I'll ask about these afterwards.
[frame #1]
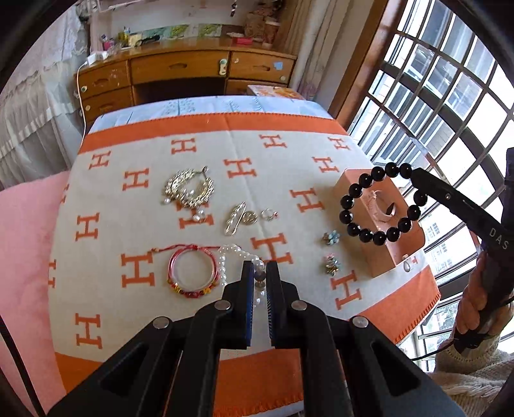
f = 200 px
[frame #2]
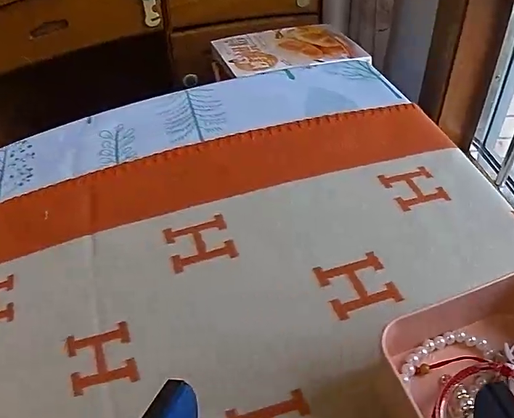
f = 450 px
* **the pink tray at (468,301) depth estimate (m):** 0.23
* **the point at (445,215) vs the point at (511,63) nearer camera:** point at (445,215)
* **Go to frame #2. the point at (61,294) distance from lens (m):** 0.30
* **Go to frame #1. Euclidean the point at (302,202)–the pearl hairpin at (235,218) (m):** 0.11
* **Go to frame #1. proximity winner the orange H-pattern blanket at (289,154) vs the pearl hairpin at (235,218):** pearl hairpin
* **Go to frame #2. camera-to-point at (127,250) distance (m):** 0.32
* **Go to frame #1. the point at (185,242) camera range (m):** 0.24
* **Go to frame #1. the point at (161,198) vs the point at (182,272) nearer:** point at (182,272)
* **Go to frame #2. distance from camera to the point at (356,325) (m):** 0.26
